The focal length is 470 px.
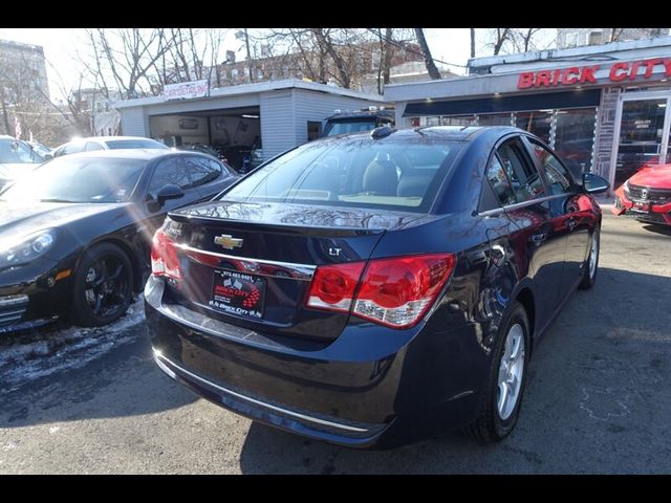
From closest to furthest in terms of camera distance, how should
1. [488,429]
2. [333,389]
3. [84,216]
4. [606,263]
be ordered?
[333,389]
[488,429]
[84,216]
[606,263]

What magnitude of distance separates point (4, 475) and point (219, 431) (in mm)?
1038

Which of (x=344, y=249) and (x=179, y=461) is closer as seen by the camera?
(x=344, y=249)

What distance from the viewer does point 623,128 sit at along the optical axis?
1145 cm

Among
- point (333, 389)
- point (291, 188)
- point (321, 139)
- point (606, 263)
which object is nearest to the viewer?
point (333, 389)

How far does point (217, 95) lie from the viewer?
59.1 feet

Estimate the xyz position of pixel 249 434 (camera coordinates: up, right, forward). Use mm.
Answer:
(-1012, -478, 2617)

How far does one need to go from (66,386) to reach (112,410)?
0.53 metres

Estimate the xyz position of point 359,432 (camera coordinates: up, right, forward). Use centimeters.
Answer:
(-71, 9, 186)

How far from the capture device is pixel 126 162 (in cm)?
502

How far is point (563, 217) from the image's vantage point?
11.2 feet

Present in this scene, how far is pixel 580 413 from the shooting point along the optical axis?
274 centimetres

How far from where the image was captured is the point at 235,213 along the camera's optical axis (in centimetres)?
235

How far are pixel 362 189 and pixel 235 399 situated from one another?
4.14 ft

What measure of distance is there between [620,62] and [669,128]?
1.91 meters

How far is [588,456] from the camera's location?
2.37 m

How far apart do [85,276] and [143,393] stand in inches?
53.3

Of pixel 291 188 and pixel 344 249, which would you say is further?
pixel 291 188

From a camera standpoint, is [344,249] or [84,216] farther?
[84,216]

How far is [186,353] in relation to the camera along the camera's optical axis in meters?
2.29

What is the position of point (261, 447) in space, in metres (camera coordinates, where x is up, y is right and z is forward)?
(-1.04, -0.39, 2.50)

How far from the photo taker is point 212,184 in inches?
229

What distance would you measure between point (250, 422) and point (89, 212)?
2.57 meters
